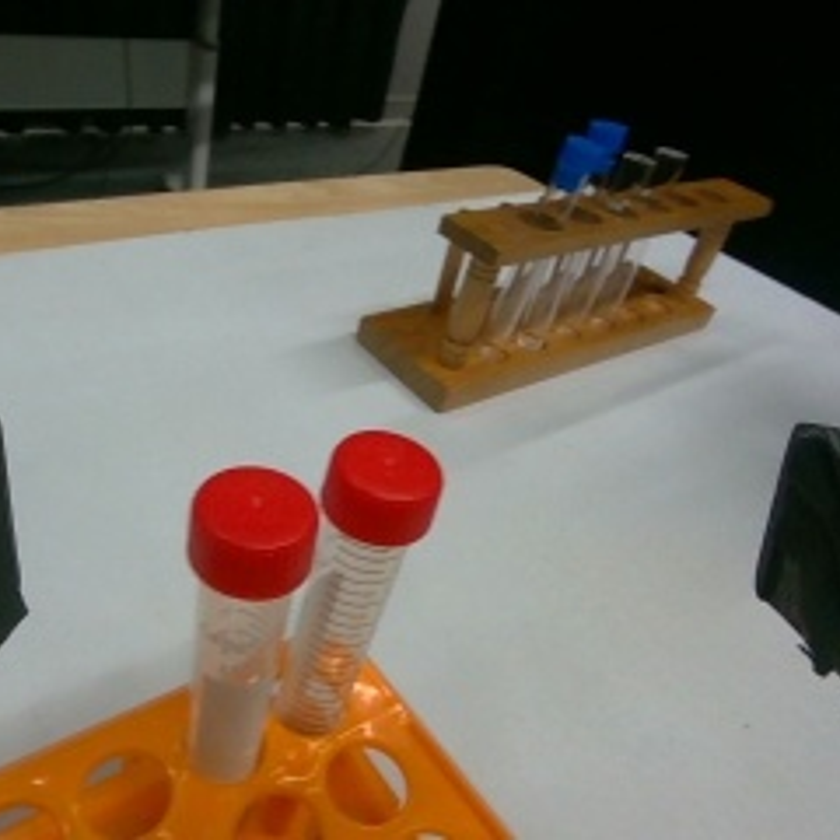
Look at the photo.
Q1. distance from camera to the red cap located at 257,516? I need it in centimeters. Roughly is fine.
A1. The camera is 12 cm from the red cap located at 257,516.

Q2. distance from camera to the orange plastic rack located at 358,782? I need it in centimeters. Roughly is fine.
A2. The camera is 18 cm from the orange plastic rack located at 358,782.

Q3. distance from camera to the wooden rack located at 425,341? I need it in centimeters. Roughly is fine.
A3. The camera is 38 cm from the wooden rack located at 425,341.

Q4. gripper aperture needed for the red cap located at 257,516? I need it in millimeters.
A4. My estimate is 19 mm.

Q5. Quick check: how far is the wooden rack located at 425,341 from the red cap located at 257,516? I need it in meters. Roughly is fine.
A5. Straight line: 0.27 m.

